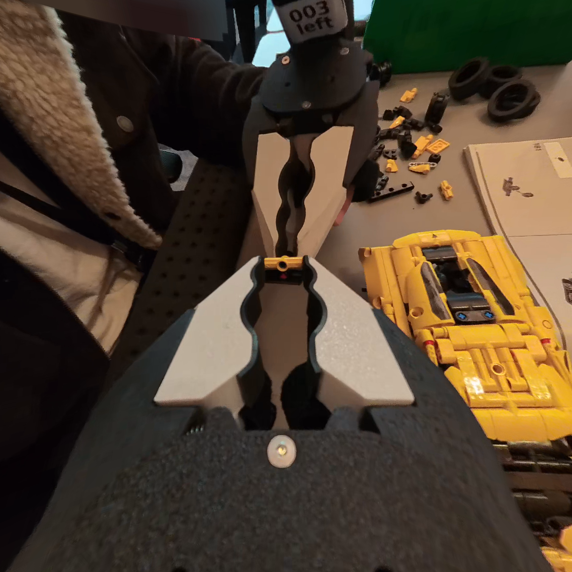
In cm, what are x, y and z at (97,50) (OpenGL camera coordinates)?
(-17.8, 22.3, -22.7)

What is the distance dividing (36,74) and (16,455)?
0.280m

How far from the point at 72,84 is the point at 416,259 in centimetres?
29.7

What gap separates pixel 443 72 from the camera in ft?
1.227

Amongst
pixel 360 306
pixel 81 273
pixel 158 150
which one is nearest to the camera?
pixel 360 306

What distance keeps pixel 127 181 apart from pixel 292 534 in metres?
0.340

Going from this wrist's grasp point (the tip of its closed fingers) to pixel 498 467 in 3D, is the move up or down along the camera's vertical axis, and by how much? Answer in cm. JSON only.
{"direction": "down", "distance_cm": 5.3}

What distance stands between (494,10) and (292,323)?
468 millimetres

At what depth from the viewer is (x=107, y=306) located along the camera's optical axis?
0.296m

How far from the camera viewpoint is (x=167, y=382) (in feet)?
0.221

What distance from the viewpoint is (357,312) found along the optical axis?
93mm

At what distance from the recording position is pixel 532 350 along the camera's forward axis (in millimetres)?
142

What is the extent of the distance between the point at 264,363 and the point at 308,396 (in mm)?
51

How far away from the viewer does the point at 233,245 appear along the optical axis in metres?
0.283

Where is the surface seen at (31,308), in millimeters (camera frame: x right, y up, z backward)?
(-210, -19, -198)

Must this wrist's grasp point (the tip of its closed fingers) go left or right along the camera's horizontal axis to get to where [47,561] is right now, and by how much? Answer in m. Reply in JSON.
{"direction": "left", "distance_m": 0.037}

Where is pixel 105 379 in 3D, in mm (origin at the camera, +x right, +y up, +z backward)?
(-171, -89, -227)

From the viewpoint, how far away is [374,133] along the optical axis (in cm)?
14.8

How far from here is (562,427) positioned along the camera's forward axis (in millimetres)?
124

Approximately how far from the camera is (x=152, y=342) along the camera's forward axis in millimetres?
236

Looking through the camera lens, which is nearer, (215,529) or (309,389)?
(215,529)

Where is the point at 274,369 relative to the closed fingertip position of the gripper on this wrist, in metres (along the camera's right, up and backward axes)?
(-0.010, -0.094, -0.074)

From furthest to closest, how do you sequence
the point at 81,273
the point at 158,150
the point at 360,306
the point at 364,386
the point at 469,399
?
the point at 158,150, the point at 81,273, the point at 469,399, the point at 360,306, the point at 364,386

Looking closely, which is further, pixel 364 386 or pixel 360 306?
pixel 360 306

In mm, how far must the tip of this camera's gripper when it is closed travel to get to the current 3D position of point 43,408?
236

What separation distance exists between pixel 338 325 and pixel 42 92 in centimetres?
26.4

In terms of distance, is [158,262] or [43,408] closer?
[43,408]
